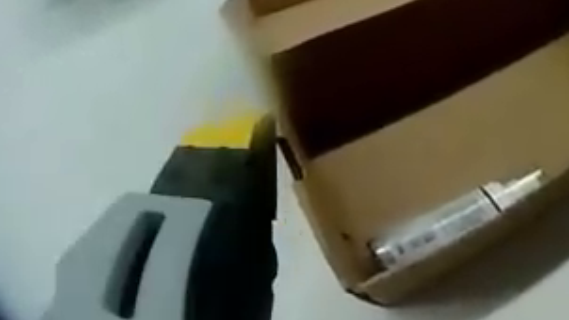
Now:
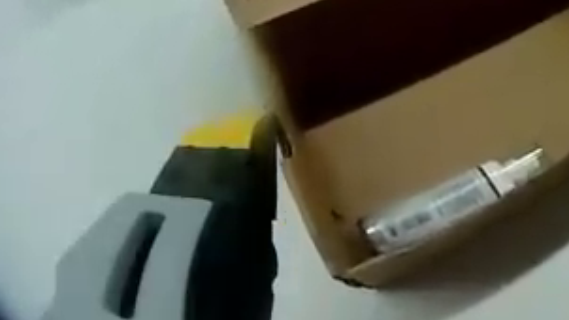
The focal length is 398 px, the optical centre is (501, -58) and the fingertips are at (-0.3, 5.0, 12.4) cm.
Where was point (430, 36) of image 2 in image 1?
[431, 66]
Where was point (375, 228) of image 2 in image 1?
[384, 249]
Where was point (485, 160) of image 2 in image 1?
[487, 182]
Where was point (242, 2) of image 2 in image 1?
[247, 36]
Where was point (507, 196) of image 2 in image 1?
[508, 212]
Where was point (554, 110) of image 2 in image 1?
[551, 132]
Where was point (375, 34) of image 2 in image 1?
[378, 66]
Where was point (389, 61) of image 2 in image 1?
[391, 90]
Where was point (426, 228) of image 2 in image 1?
[432, 245]
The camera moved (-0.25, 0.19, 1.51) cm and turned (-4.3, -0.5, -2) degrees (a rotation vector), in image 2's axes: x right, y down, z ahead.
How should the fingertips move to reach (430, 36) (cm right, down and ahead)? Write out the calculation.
Match in image 1: (431, 66)
Lens distortion: small
Without the rotation = (431, 66) rotated by (4.3, 0.5, 2) degrees = (432, 31)
Parallax in y = 31 − 36 = -5 px, too small to triangulate
Estimated depth ≈ 29.2 cm
Right of the camera ≈ -5.4 cm
Down from the camera ≈ 7.1 cm
Offset = (right, down, depth) − fingertips = (-5.4, 7.1, 29.2) − (-0.3, 5.0, 12.4) = (-5.1, 2.1, 16.8) cm
Would closing now pinch that exact spot? no
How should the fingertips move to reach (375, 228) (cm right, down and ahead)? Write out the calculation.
Match in image 1: (384, 249)
Lens distortion: too large to triangulate
Estimated depth ≈ 16.9 cm
Right of the camera ≈ -6.9 cm
Down from the camera ≈ 15.8 cm
Offset = (right, down, depth) − fingertips = (-6.9, 15.8, 16.9) − (-0.3, 5.0, 12.4) = (-6.6, 10.8, 4.5) cm
Would closing now pinch that exact spot? no
